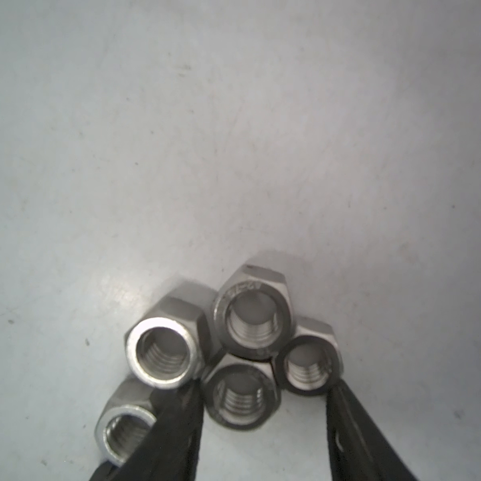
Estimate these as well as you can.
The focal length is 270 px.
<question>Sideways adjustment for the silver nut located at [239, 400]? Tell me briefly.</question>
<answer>Just about 0.4 inches to the left.</answer>
